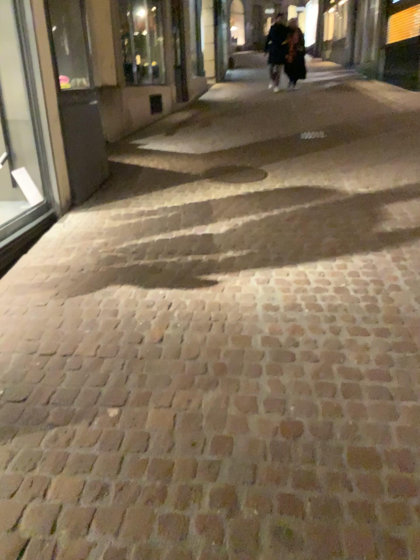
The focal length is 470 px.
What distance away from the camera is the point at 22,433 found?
178 centimetres

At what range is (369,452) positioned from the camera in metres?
1.66

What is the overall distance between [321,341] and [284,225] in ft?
5.16

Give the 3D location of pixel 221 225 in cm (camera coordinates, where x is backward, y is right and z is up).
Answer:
(-371, 9, 39)

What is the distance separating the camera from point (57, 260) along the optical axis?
10.4 feet

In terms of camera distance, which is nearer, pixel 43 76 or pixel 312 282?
pixel 312 282

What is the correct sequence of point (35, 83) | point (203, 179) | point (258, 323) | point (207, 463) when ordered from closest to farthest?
point (207, 463) < point (258, 323) < point (35, 83) < point (203, 179)

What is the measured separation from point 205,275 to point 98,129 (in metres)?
2.50

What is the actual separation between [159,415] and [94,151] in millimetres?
3352

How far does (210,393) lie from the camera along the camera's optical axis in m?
1.96

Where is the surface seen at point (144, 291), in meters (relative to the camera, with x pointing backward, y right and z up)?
(-2.76, -0.38, -0.10)

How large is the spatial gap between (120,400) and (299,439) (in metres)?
0.74

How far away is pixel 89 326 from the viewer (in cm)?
244

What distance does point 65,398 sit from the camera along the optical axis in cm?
196

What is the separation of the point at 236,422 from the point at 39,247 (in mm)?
2186

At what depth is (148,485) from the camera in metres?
1.56

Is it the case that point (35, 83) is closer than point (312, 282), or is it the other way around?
point (312, 282)

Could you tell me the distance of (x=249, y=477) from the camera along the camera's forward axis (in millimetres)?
1583

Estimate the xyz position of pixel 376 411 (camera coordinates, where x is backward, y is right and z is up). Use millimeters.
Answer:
(-1838, 658, -540)

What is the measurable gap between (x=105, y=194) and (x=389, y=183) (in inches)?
107

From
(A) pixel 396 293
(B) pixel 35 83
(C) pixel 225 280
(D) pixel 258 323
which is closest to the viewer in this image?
(D) pixel 258 323

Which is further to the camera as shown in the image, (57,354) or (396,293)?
(396,293)

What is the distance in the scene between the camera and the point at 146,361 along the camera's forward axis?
217 centimetres
